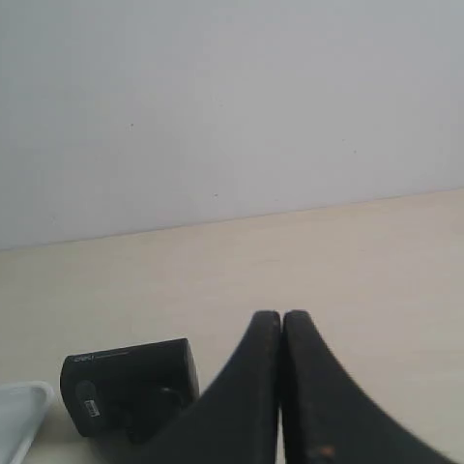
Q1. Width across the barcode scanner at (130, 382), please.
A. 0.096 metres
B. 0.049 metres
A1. A

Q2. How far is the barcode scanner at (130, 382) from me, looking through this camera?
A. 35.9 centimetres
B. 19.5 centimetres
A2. A

